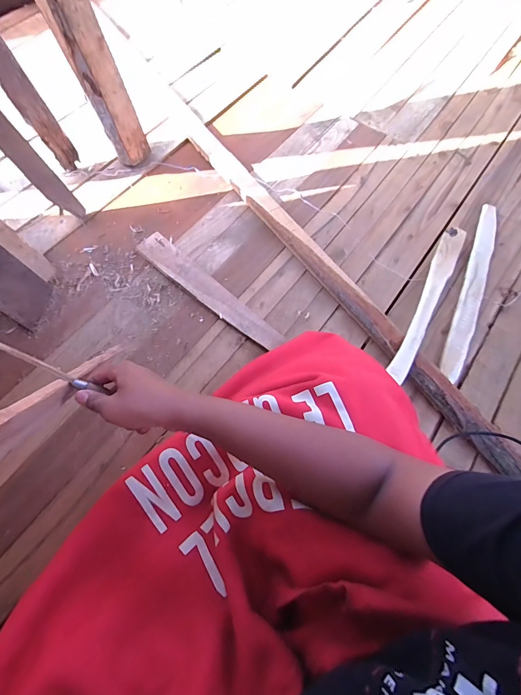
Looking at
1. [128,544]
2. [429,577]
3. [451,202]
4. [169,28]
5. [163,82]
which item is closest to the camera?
[429,577]

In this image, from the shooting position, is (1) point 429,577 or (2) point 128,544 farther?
(2) point 128,544

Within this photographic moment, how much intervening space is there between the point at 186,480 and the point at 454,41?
57.02 inches

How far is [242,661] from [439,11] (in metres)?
1.740

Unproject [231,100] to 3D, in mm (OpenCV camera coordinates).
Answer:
(-78, -673, 993)

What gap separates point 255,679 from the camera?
0.362m

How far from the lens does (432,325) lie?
28.23 inches

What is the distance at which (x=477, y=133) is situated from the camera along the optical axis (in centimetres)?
99.0

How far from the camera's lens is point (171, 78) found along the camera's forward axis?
1.005m

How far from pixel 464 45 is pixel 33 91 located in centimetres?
121.4

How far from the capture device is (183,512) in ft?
1.633

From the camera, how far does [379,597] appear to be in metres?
0.350

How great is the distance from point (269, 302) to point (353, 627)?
0.542 metres

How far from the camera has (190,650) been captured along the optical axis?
0.379 metres

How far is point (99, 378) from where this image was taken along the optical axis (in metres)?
0.435

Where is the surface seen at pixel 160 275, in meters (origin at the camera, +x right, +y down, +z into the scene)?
(-0.212, -0.151, 0.769)

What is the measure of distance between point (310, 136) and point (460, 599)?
100.3cm

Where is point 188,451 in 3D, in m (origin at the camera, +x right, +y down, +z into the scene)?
(-0.100, 0.144, 0.505)

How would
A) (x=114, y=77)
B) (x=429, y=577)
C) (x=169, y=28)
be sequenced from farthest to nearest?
(x=169, y=28) → (x=114, y=77) → (x=429, y=577)

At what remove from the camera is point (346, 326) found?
72.8 centimetres

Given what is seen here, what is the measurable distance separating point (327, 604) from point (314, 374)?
26.9cm

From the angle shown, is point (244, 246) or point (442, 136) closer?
point (244, 246)

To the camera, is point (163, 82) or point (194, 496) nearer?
point (194, 496)
